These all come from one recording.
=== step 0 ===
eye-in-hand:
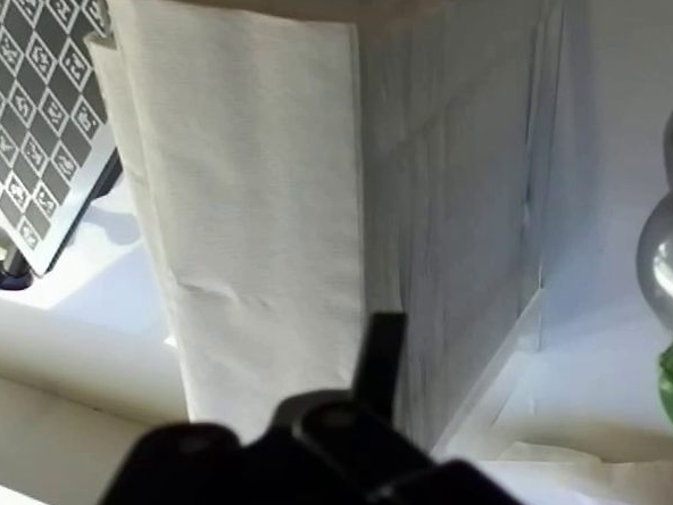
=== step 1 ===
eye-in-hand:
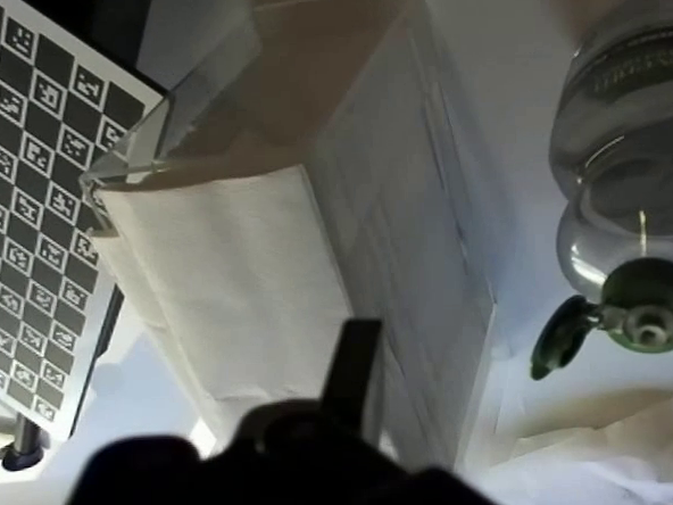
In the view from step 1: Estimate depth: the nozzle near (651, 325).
0.235 m

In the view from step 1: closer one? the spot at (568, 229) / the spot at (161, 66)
the spot at (568, 229)

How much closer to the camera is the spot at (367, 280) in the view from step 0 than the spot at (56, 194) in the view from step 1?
0.190 m

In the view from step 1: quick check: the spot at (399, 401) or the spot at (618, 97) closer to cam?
the spot at (618, 97)

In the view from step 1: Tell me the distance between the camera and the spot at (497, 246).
0.508 m

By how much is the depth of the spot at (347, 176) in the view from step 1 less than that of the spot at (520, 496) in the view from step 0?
0.176 m

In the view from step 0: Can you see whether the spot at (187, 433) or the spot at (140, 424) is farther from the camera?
the spot at (140, 424)

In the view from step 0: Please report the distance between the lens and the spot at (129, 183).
0.310 m

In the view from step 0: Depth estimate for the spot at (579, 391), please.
0.481 m

